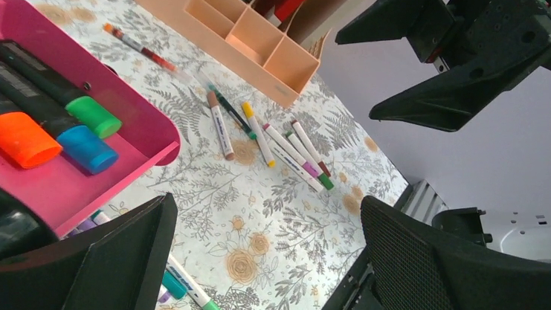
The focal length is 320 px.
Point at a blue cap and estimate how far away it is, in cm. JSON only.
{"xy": [82, 143], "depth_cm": 21.7}
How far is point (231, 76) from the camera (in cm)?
57.2
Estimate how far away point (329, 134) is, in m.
0.65
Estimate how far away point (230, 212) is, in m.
0.41
